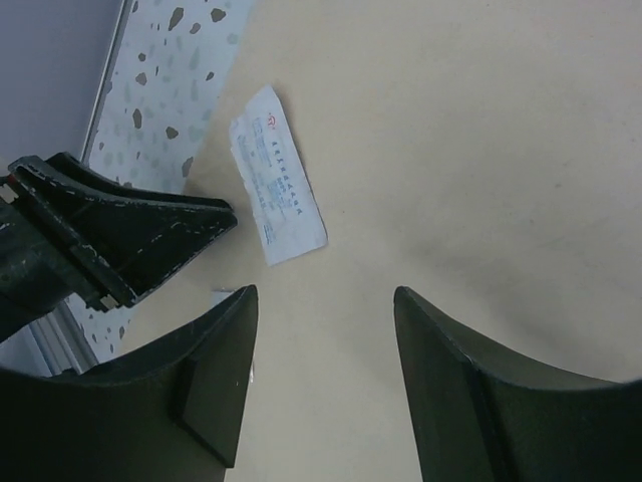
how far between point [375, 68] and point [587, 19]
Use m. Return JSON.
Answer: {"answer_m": 0.105}
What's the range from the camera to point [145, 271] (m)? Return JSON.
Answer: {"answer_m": 0.249}
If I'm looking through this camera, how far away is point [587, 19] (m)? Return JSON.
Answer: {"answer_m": 0.171}
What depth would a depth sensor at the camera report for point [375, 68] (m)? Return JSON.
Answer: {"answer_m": 0.230}
